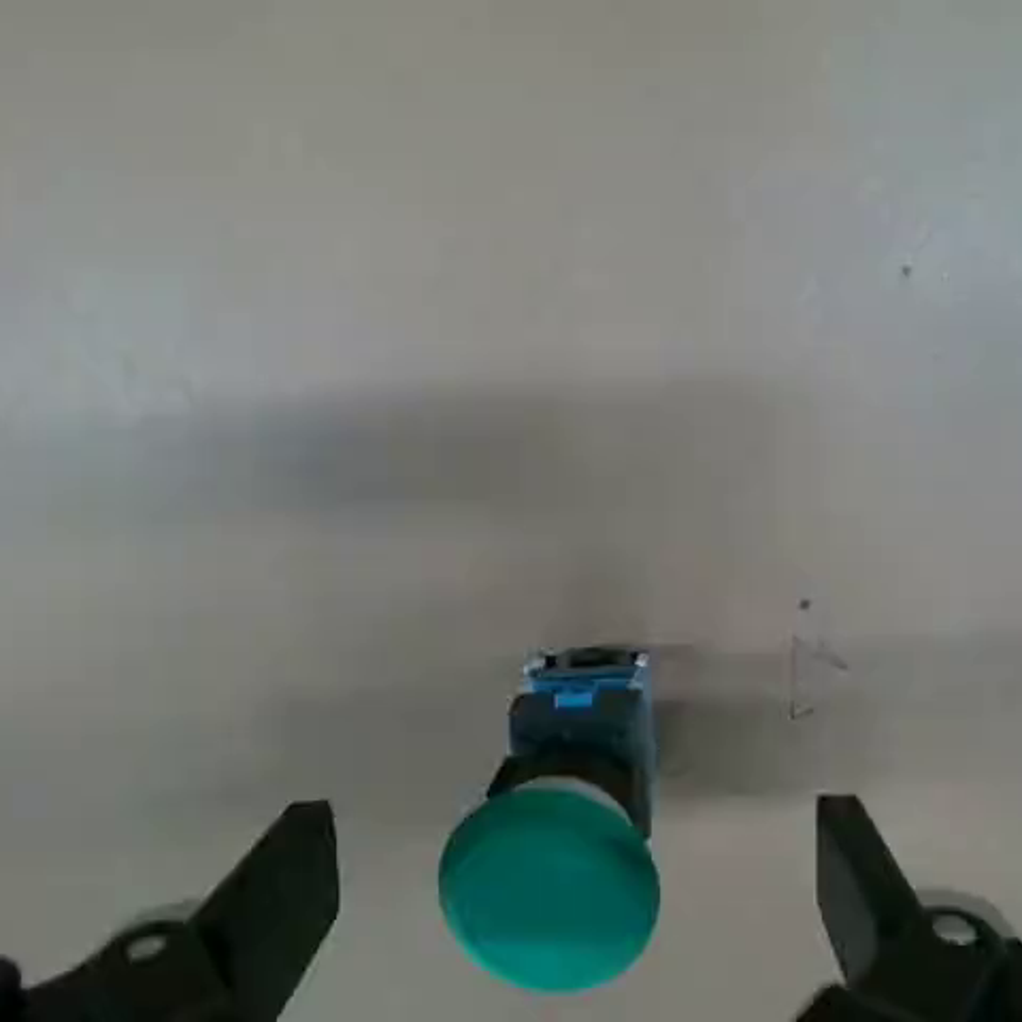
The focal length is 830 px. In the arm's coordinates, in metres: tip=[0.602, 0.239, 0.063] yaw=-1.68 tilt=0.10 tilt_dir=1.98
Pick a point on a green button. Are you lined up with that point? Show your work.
Green button: pixel (552, 886)
Going straight down, the gripper lands at: (583, 803)
Error right in the picture ≈ -0.002 m
Error up in the picture ≈ -0.005 m
Picture right, in the arm's axes = (cos(yaw), sin(yaw)) = (cos(-1.68), sin(-1.68)) = (-0.109, -0.994)
Picture up, in the arm's axes = (-sin(yaw), cos(yaw)) = (0.994, -0.109)
Move = error right × picture right + error up × picture up = -0.002 × (-0.109, -0.994) + (-0.005) × (0.994, -0.109) = (-0.005, 0.003) m
Goal = tip + move = (0.602, 0.239) + (-0.005, 0.003) = (0.597, 0.242) m
Distance to move = √((-0.005)² + 0.003²) = 0.006 m
Lined up (within 0.02 m)? 0.006 < 0.02, so yes
